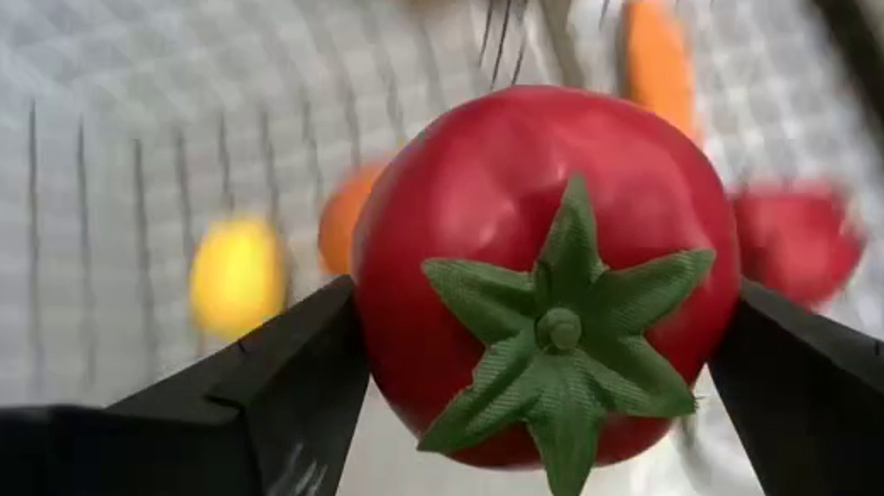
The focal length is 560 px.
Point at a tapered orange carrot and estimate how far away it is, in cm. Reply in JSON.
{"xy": [657, 56], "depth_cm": 31.7}
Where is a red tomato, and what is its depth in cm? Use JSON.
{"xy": [466, 197], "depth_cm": 8.8}
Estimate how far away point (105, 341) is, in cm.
32.6
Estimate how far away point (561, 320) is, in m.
0.08
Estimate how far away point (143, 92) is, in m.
0.37
